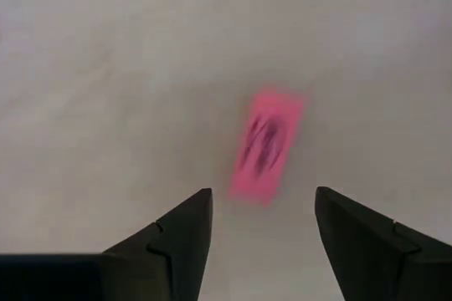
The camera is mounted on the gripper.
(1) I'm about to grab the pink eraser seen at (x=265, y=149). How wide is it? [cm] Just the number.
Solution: 2.2
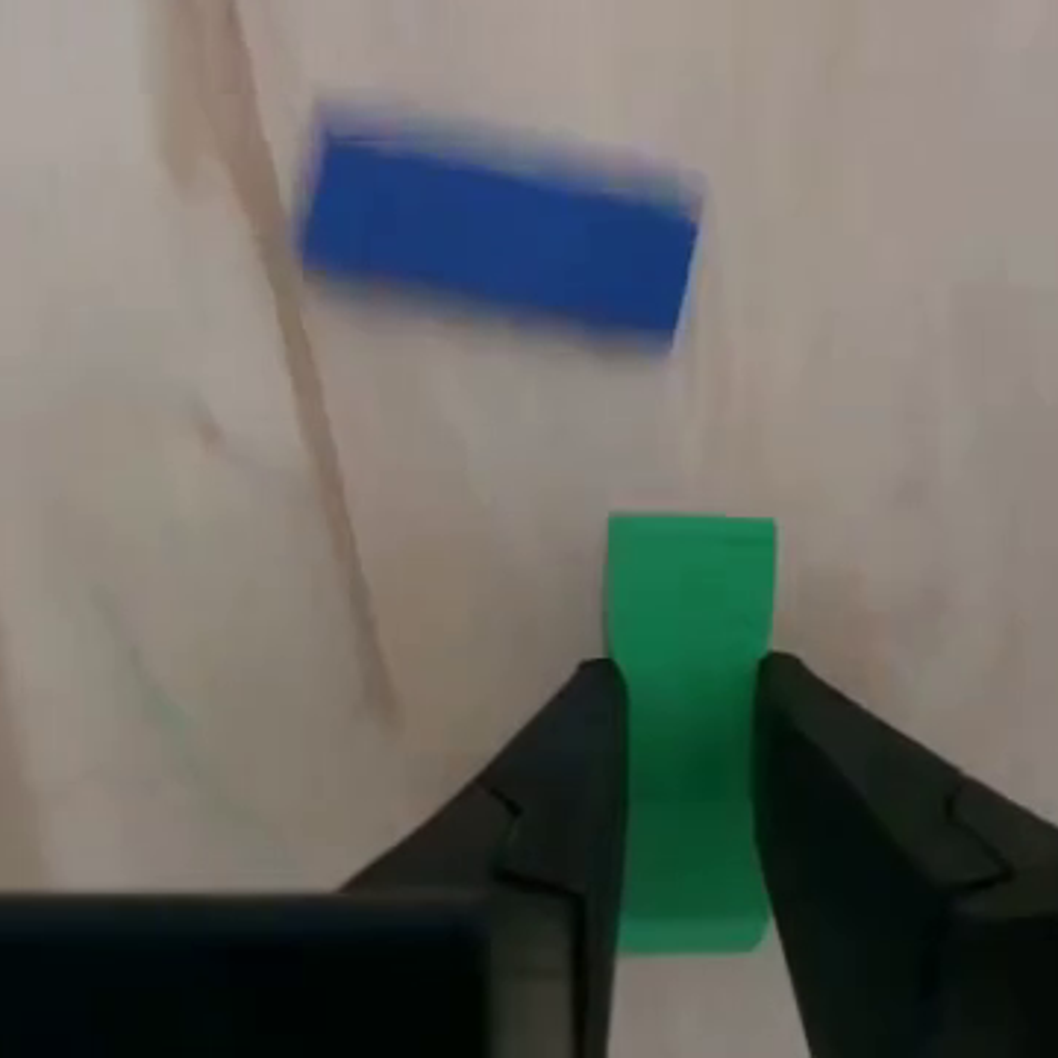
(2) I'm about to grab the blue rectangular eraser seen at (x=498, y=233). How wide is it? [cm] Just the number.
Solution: 2.3
